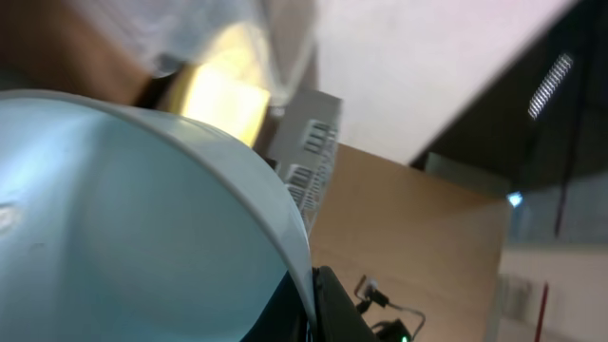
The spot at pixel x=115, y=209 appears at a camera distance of 117 mm.
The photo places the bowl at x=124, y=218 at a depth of 118 mm.
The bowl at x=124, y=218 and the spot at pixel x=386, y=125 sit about 901 mm from each other.
